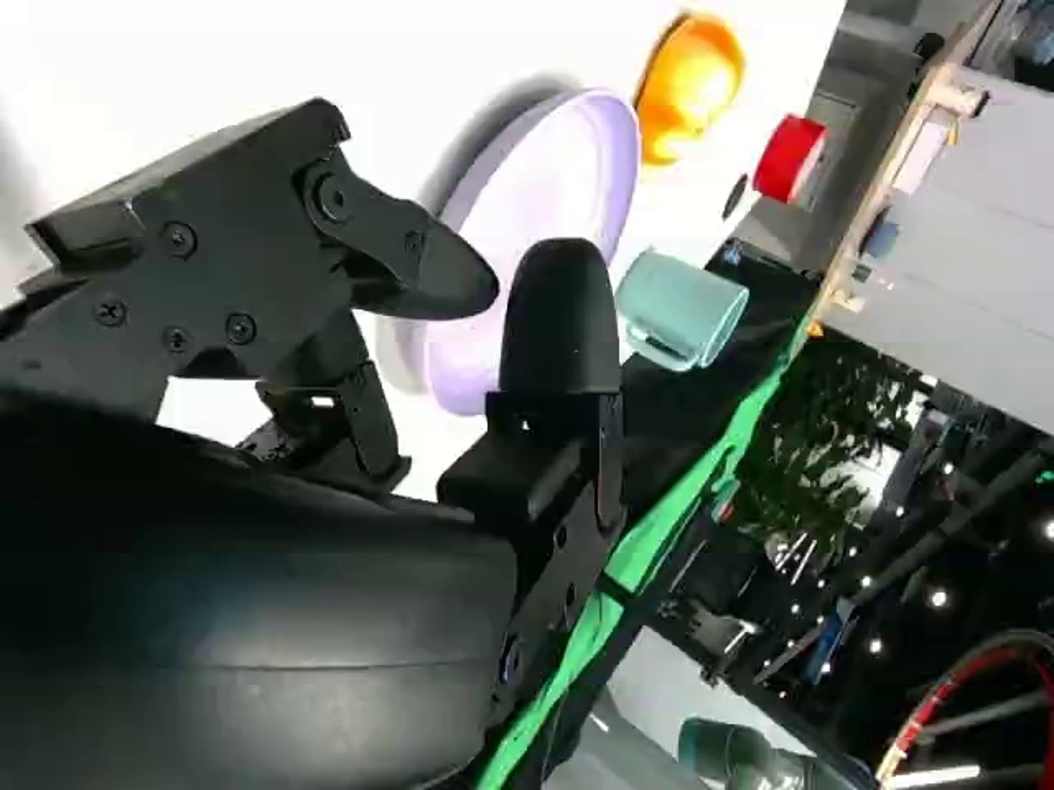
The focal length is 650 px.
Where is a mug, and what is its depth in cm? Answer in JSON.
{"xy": [679, 313], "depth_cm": 54.4}
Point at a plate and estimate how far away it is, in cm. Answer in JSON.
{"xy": [544, 196], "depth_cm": 36.2}
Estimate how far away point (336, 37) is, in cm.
20.9
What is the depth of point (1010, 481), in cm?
377.5
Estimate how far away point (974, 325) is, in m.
2.19
